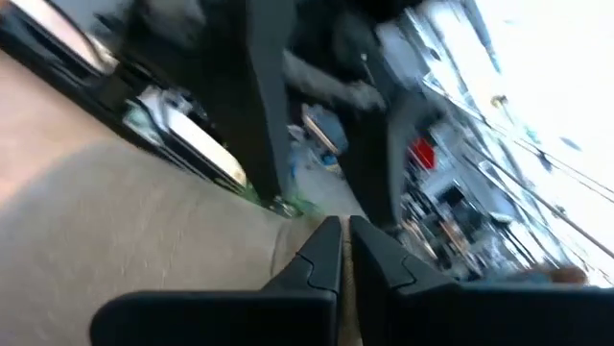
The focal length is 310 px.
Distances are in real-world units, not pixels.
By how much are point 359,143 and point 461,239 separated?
4878mm

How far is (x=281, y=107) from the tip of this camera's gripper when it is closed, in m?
0.048

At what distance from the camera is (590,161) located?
3.525 m

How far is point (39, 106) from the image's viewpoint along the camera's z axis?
1.156ft

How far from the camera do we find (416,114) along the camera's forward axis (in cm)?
17.4

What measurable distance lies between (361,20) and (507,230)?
4.989 meters

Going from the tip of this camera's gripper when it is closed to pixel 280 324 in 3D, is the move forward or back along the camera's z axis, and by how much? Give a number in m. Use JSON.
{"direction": "back", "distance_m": 0.074}

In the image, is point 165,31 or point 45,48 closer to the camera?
point 165,31

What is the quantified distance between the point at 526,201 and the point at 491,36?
2.204 m

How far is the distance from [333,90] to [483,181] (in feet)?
15.875

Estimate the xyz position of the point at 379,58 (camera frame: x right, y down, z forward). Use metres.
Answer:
(0.040, -0.067, 0.177)

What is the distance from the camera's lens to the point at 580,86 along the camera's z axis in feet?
10.630

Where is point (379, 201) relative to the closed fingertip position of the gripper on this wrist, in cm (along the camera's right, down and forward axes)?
(2.2, -0.6, 3.5)

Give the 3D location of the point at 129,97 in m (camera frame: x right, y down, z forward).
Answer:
(-0.243, -0.105, 0.419)

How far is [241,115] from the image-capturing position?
0.119 meters

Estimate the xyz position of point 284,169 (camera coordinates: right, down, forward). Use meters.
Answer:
(-0.008, -0.002, 0.109)

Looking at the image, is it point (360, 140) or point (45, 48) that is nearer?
point (360, 140)

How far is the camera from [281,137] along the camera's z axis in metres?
0.112

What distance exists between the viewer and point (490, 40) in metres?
3.563

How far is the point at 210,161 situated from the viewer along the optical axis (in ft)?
1.769

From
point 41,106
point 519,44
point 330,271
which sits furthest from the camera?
point 519,44

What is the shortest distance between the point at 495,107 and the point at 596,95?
98.3 cm

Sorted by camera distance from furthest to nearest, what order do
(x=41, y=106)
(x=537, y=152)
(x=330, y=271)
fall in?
(x=537, y=152) > (x=41, y=106) > (x=330, y=271)

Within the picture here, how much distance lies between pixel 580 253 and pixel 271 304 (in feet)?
16.966

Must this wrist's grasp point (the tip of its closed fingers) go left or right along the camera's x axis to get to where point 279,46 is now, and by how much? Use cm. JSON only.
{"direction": "left", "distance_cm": 2.2}

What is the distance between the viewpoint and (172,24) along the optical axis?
5.19 inches
